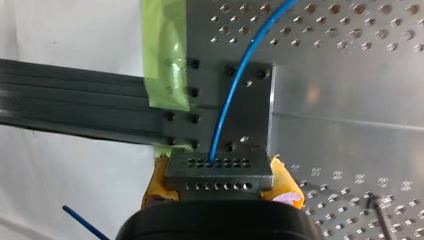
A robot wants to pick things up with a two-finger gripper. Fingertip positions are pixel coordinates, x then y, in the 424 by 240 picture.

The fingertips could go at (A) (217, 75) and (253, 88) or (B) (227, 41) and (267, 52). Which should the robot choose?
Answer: A

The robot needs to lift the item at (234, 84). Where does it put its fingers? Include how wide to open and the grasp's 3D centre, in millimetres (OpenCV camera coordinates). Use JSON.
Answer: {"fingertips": [[221, 80], [246, 90]], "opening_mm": 28, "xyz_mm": [21, -43, 302]}

